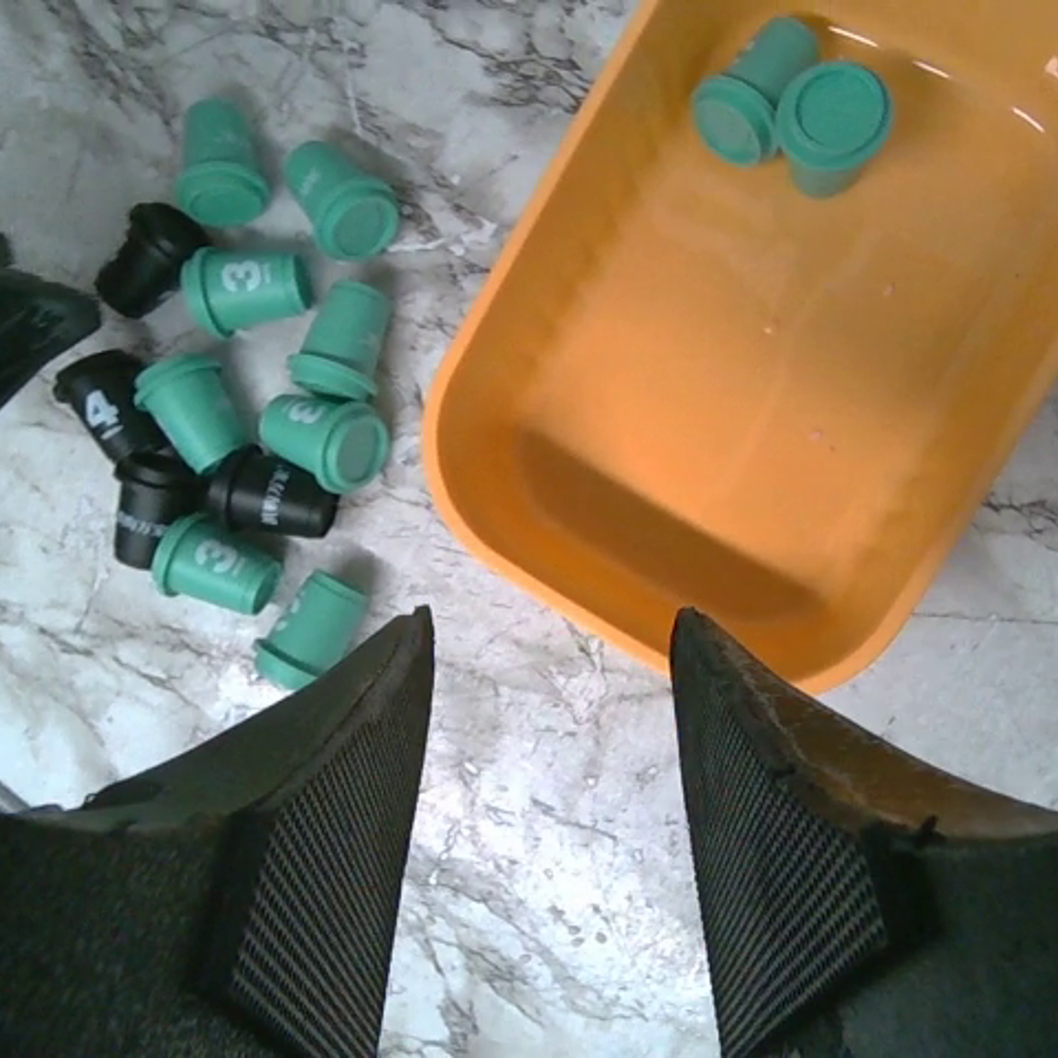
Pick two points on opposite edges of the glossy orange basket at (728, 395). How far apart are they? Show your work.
Physical size ~ 16.3 cm
Opposite edges: (569, 135), (1036, 406)
Size in the image = sqrt((1036 - 569)**2 + (406 - 135)**2) = 540 px
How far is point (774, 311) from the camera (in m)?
0.321
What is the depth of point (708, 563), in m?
0.325
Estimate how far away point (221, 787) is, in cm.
7.6
